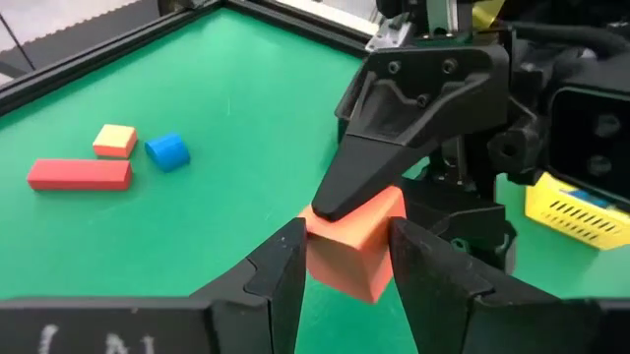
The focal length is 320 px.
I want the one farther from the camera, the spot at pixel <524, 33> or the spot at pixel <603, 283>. spot at pixel <603, 283>
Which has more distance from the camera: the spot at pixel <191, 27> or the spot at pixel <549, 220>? spot at pixel <191, 27>
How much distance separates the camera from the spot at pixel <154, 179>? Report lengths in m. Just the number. 0.310
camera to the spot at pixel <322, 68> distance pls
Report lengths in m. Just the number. 0.506
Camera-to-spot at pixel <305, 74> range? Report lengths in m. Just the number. 0.486
